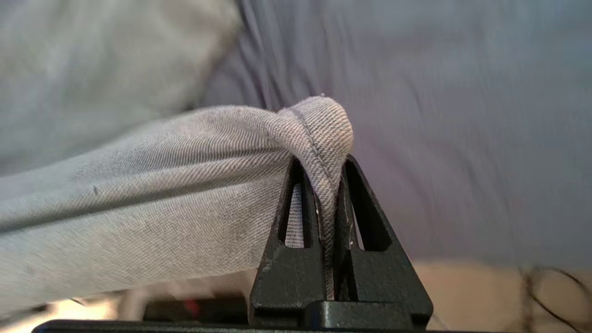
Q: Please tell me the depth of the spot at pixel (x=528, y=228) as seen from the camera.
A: About 32.2 cm.
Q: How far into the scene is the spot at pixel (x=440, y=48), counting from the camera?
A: About 36.2 cm.
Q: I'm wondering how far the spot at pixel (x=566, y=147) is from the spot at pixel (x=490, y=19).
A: About 17.4 cm.
